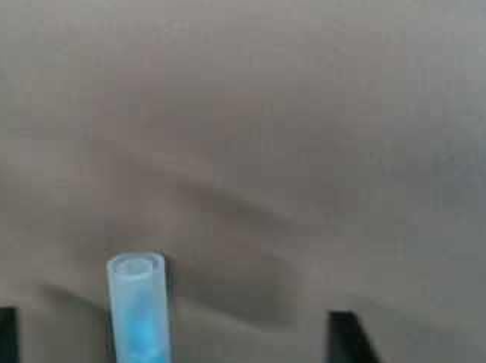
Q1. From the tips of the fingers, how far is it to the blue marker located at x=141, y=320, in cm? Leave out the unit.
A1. 1.2

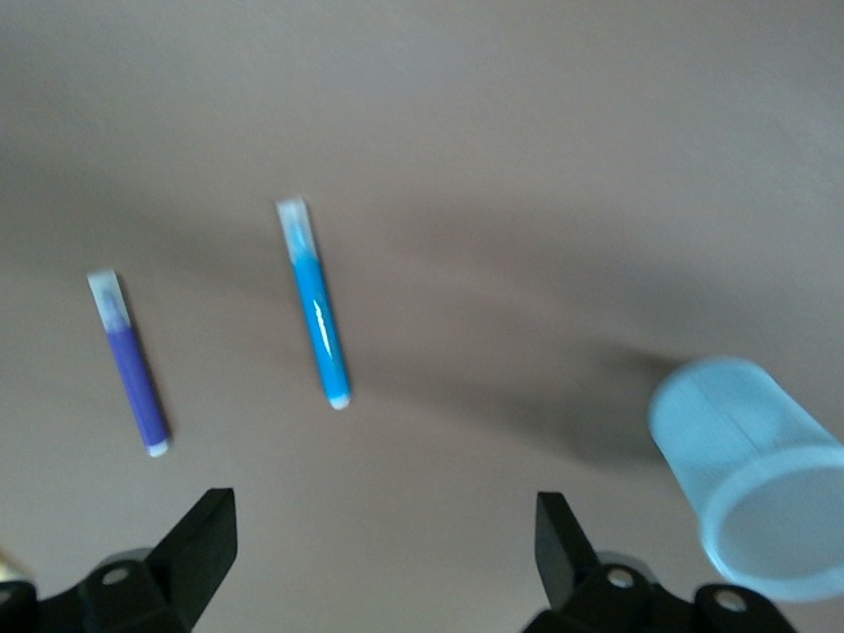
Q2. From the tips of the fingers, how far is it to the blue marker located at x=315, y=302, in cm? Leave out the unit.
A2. 16.7

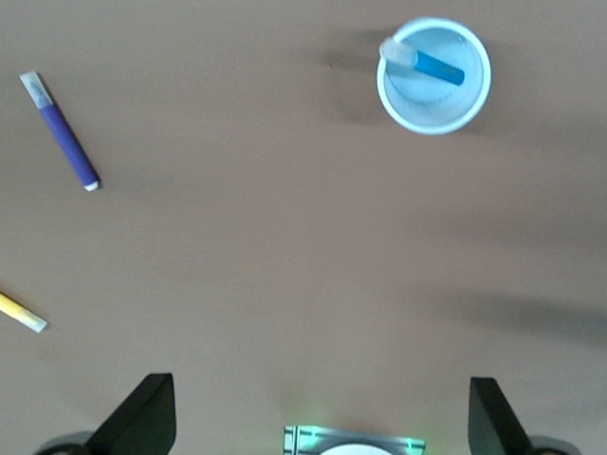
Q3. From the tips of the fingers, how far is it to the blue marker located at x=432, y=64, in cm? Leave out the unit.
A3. 32.6

